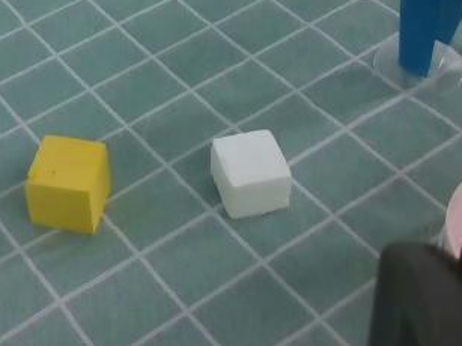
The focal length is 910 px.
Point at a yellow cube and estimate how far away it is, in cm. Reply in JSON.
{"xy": [68, 179], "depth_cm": 47.8}
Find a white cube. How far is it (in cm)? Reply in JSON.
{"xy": [249, 164], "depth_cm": 48.0}
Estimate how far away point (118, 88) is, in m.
0.585
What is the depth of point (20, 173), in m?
0.536
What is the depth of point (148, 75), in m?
0.591
